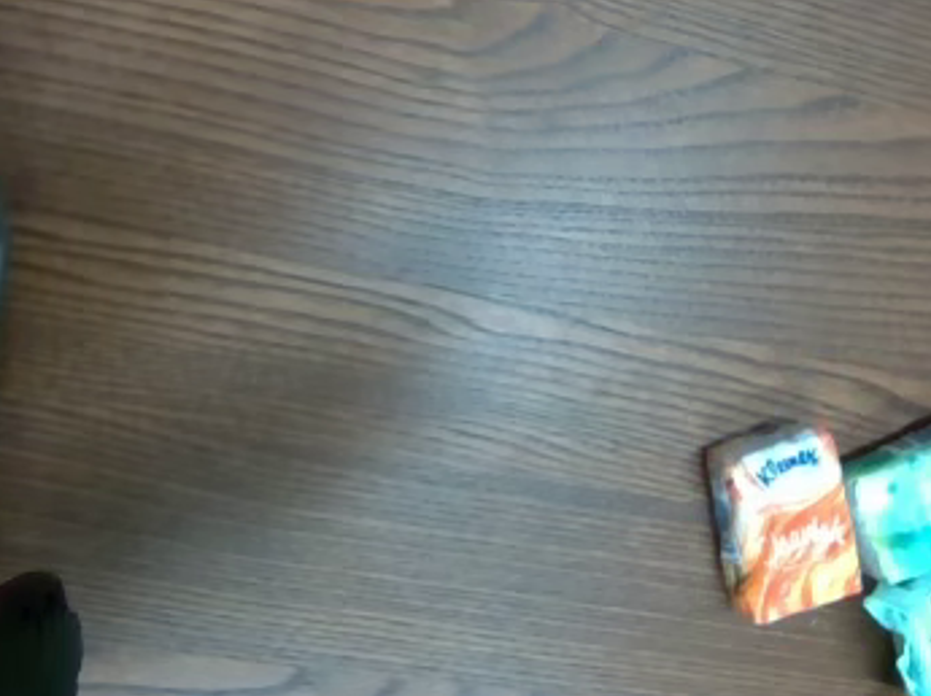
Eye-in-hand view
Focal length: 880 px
the orange packet maximum length - 0.078 m
the orange packet span across - 0.055 m
the orange packet distance from lens - 0.362 m
